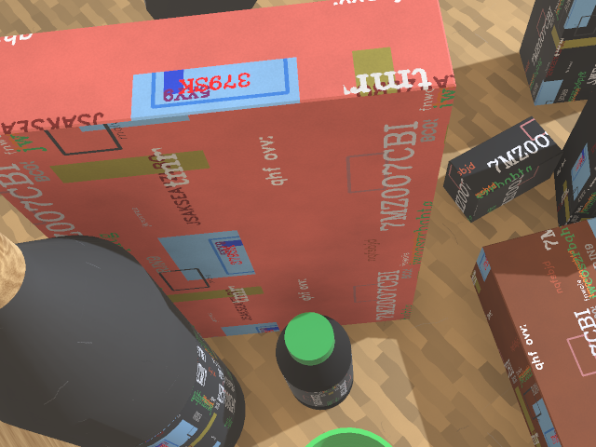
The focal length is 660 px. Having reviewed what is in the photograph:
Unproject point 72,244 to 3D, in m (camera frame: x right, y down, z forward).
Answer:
(-0.095, 0.009, 0.279)

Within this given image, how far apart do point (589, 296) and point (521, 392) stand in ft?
0.28

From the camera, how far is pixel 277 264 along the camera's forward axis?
15.56 inches

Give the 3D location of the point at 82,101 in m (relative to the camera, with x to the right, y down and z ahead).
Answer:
(-0.084, -0.048, 0.259)

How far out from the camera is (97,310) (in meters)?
0.26

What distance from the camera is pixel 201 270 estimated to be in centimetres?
39.5

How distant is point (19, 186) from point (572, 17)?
404 mm

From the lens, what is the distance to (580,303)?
44.5cm

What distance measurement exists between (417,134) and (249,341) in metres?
0.29

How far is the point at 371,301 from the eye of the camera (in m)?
0.47

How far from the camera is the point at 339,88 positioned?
0.821ft

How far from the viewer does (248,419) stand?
1.622 feet

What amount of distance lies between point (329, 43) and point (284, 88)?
0.090 feet

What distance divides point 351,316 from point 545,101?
268mm

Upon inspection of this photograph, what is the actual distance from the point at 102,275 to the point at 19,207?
6.9 centimetres

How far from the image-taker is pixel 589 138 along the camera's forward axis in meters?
0.46

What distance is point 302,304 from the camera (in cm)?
46.6

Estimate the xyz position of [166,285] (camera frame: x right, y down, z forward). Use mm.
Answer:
(-82, 39, 414)
